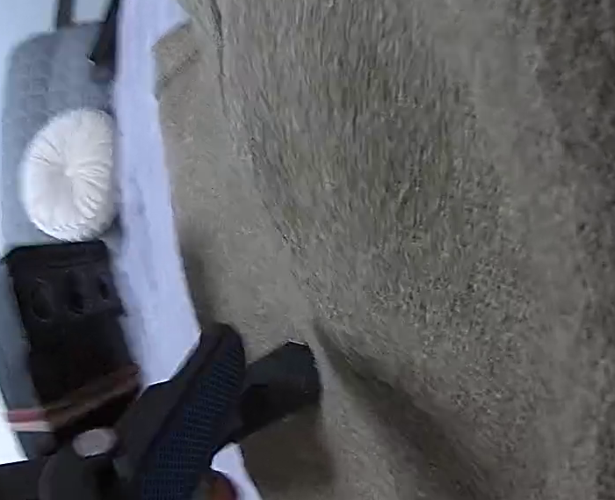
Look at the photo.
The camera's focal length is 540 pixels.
Which has the lower depth value, point x=141, y=275 or point x=61, y=10? Answer: Point x=141, y=275
Point x=113, y=171 is less than 70 centimeters from camera, true? Answer: No
Which sits closer to the camera, point x=118, y=125 or point x=27, y=384, in this frame? Answer: Point x=27, y=384
In the actual world, point x=40, y=395 is how far from point x=118, y=125 in cm? Answer: 140 centimeters
Point x=113, y=171 to point x=27, y=384, how far in cm? Answer: 134 centimeters
Between point x=61, y=10 and point x=141, y=275, how far is it in cm? Answer: 142 centimeters
